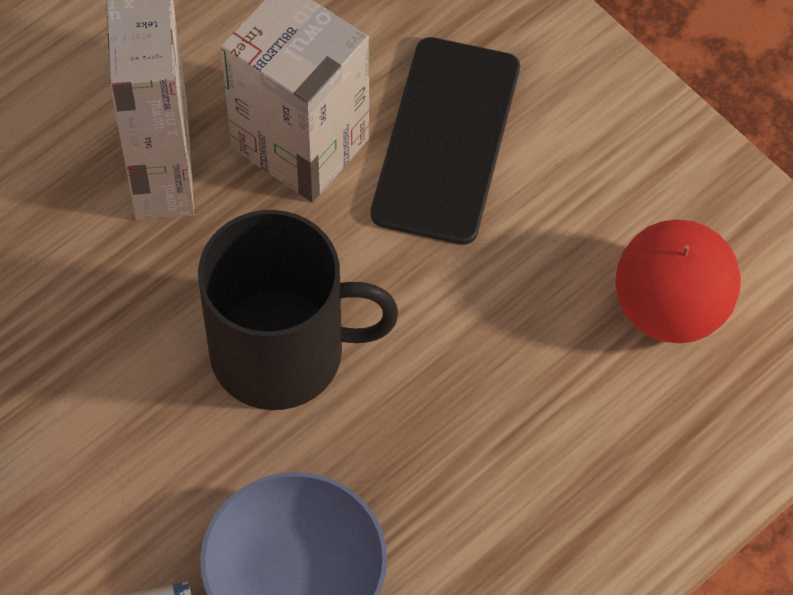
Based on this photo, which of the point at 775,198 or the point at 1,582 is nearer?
the point at 1,582

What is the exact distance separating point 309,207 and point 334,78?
130 mm

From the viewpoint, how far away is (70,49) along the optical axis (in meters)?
1.60

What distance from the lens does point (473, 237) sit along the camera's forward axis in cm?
153.0

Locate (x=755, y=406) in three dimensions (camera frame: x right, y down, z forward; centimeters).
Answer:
(23.6, 7.2, 148.3)

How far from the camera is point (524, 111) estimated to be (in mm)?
1583

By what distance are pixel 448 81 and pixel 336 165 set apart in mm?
106

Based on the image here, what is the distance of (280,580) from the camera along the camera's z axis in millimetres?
1421

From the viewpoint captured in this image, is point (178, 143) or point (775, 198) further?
point (775, 198)

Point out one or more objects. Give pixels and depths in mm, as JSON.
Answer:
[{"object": "phone", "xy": [445, 140], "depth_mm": 1562}, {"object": "mug", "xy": [275, 294], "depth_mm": 1511}]

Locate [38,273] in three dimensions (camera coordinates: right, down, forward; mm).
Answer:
(-242, -16, 1521)

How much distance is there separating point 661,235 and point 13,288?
43.4 cm

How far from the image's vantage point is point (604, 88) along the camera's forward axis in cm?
159.2

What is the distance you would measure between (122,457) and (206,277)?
136 mm

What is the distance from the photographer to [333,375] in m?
1.49

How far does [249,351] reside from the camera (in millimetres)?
1401

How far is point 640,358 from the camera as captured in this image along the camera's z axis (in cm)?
149.8
